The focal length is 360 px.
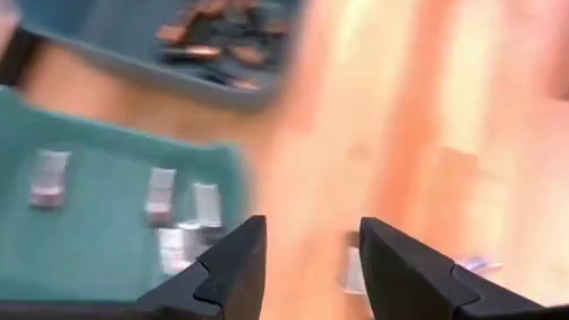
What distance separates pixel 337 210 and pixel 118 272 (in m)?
0.184

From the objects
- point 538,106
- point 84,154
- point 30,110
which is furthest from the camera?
point 538,106

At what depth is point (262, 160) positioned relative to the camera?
12.36 inches

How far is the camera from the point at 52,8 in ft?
0.934

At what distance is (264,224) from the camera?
0.099 metres

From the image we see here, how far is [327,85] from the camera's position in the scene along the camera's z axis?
13.16 inches

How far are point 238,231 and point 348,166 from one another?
0.235 metres

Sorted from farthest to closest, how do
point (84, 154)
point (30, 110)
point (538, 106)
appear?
point (538, 106) → point (84, 154) → point (30, 110)

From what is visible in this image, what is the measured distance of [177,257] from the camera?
0.936ft

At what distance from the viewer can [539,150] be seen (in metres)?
0.331

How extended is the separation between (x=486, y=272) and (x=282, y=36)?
27.3 cm

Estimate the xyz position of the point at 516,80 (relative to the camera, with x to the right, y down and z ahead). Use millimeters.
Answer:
(222, -76, 347)

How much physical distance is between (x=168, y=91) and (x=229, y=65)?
2.29 inches

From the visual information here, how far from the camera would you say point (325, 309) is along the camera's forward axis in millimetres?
287

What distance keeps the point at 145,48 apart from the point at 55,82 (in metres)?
0.083

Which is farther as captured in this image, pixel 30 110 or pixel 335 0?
pixel 335 0

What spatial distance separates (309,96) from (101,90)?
0.184 metres

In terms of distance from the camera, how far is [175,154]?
28.5 cm

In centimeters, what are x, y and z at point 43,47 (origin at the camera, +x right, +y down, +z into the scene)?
(-21.7, -10.1, 32.5)

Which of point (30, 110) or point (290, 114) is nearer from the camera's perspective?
point (30, 110)

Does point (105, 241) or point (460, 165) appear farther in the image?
point (460, 165)

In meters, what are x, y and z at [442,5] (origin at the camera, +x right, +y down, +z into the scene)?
(0.157, -0.154, 0.363)

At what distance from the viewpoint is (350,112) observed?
0.330m
